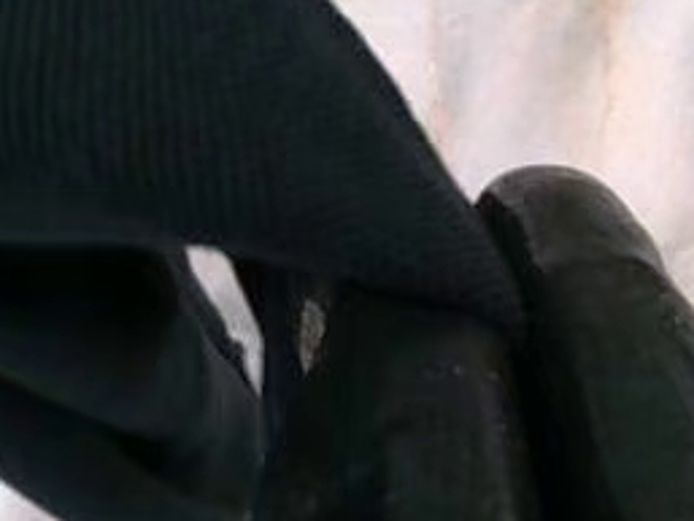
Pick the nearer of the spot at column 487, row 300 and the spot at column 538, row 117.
The spot at column 487, row 300 is closest.
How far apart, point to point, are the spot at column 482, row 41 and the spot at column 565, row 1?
roughly 8.3 cm
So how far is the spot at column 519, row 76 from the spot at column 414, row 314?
Just about 87.2 cm.
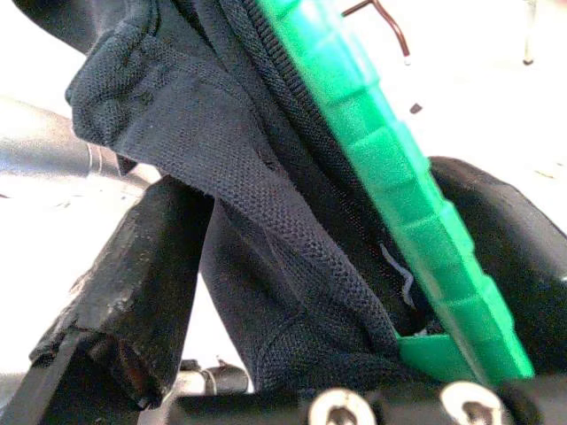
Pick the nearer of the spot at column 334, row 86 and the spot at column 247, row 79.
The spot at column 334, row 86 is closest.
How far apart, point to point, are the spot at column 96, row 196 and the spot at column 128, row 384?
roughly 34.7 cm
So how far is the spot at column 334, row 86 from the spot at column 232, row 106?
Just about 3.4 cm.
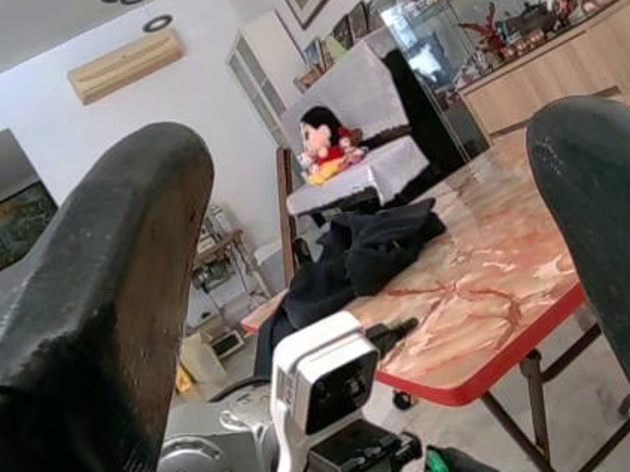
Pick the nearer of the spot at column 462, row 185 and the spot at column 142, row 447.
The spot at column 142, row 447 is closest.
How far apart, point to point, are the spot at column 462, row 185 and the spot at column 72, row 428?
roughly 123.3 cm
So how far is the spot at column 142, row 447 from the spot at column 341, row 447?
Just about 23.6 cm.
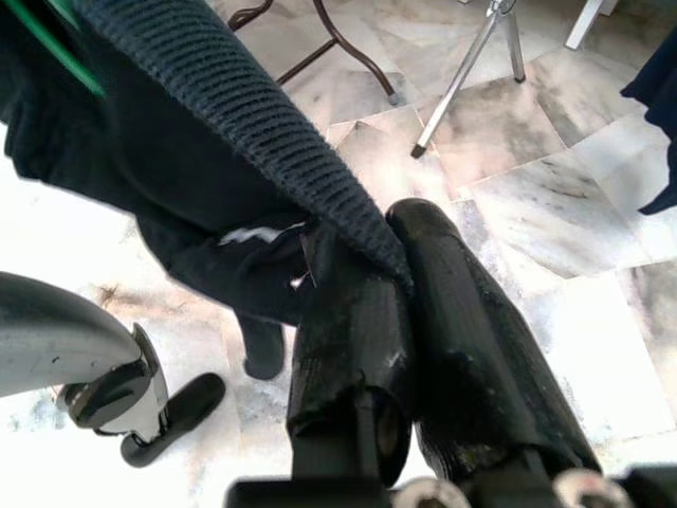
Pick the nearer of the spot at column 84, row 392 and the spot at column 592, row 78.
The spot at column 84, row 392 is closest.
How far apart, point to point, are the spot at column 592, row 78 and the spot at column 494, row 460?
roughly 142.3 cm
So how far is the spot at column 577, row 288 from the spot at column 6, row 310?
Just about 91.8 cm.
